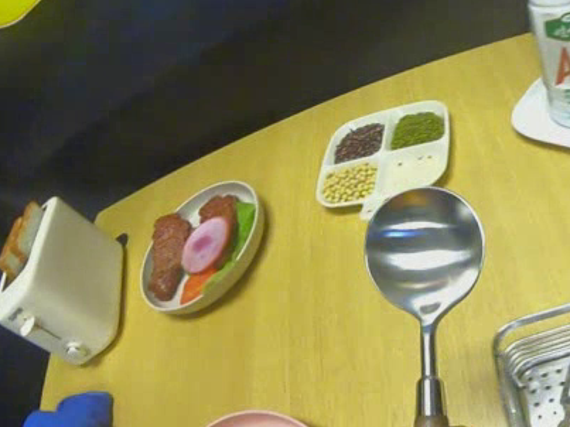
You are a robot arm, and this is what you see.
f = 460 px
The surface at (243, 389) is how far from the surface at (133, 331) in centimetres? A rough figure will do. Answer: 24 cm
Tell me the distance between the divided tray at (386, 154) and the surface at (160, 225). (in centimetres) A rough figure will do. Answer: 33 cm
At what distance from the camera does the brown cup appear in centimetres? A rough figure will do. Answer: I can't spot any brown cup.
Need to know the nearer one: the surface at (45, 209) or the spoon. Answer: the spoon
